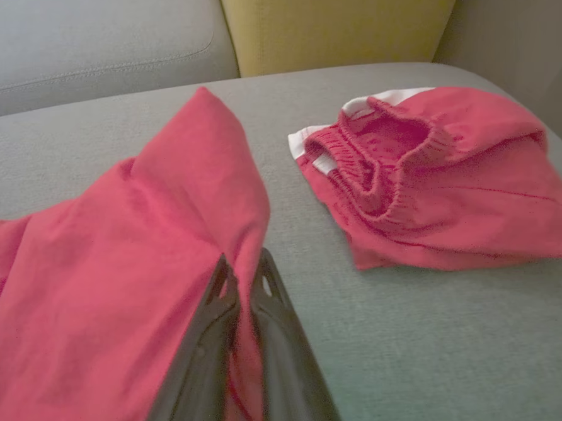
depth reading for the held garment at (x=443, y=177) = 20.6 centimeters.
depth reading for the surface at (x=327, y=60) = 48.8 centimeters.
depth reading for the surface at (x=320, y=86) = 36.3 centimeters.
